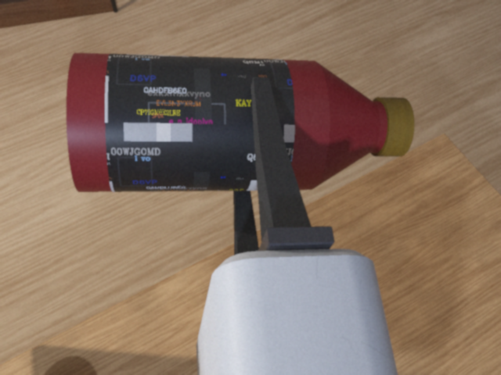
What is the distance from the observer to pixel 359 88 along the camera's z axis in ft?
5.545

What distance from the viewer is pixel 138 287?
1.361 meters

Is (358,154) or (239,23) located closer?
(358,154)

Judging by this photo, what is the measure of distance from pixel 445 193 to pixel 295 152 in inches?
17.66

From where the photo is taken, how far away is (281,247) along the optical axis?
0.155m

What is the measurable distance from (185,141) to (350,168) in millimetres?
1365

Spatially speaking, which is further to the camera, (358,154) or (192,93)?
(358,154)

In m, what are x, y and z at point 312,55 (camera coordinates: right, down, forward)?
(0.211, -0.450, 1.760)

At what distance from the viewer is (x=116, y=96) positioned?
21.1 cm

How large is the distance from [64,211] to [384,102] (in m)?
1.356

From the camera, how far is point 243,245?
254 mm

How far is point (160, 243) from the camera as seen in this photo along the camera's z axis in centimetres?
142.2

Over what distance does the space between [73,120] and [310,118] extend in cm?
9.8

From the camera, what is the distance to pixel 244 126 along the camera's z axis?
21.9 centimetres

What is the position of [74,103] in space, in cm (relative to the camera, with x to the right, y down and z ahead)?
(-7.0, -3.4, 20.8)

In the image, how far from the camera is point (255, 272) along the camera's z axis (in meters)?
0.149

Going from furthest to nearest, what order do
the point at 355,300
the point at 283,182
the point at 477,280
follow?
1. the point at 477,280
2. the point at 283,182
3. the point at 355,300
